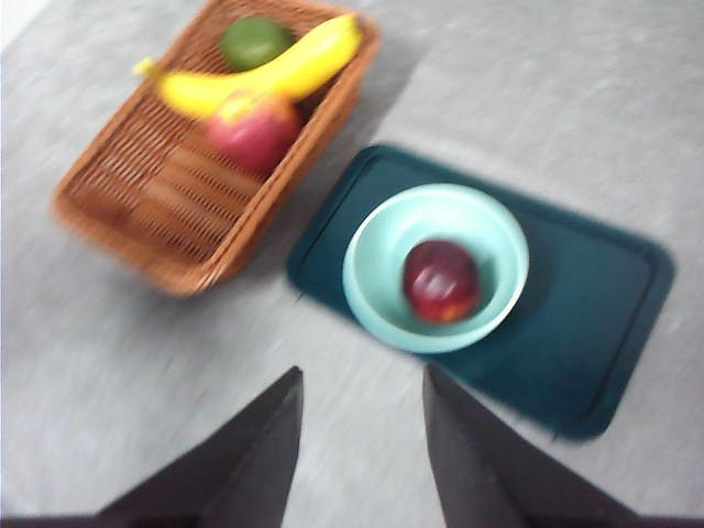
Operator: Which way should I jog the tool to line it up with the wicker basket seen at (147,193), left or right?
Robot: Left, as far as I can tell.
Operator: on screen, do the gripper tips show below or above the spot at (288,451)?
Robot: The gripper tips appear above the spot at (288,451) in the image.
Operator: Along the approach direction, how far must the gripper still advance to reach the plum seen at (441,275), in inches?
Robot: About 8 in, forward only.
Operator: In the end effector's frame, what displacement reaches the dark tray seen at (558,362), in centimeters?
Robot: It's 14 cm right, 12 cm down and 19 cm forward in the gripper's frame.
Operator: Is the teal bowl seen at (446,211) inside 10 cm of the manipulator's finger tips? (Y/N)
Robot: N
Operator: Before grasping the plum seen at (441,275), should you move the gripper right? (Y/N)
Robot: Y
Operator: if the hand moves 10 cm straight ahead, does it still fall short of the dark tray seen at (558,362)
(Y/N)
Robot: Y
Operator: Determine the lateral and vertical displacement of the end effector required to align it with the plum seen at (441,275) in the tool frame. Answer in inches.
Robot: In gripper coordinates, pointing the fingers straight at the plum seen at (441,275) calls for a shift of 2 in right and 2 in down.
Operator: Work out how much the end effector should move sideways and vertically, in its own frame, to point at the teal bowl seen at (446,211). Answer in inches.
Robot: Move 3 in right and 1 in down.
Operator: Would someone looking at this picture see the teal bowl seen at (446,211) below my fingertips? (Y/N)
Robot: N.
